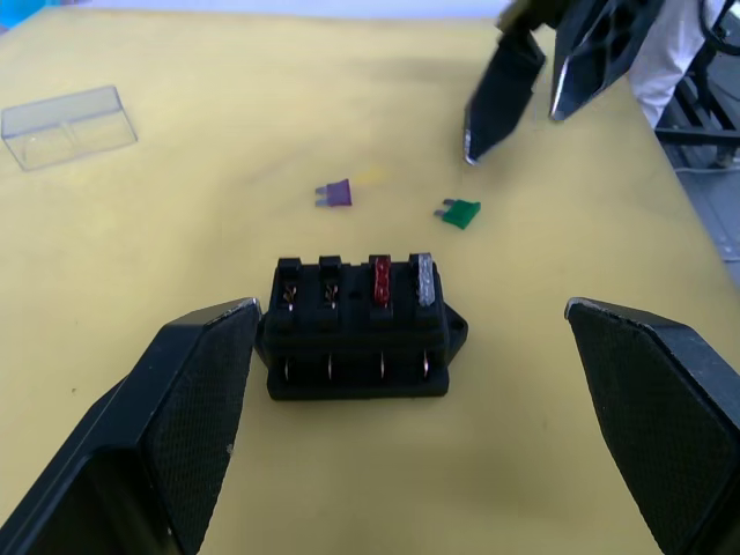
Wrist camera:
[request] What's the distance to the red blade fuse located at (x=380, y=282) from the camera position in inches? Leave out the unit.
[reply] 5.8
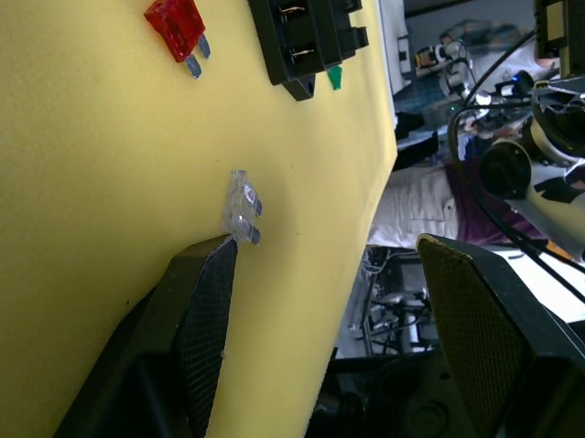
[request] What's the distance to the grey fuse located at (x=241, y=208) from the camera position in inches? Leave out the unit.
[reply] 4.1
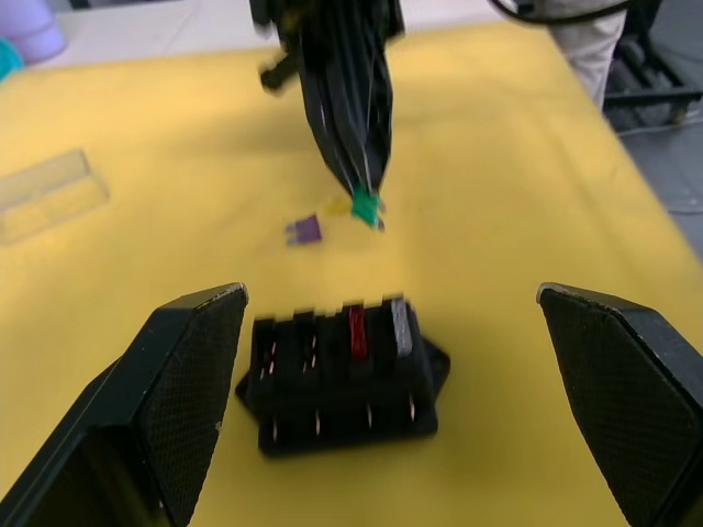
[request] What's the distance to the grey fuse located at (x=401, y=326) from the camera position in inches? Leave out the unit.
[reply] 5.8
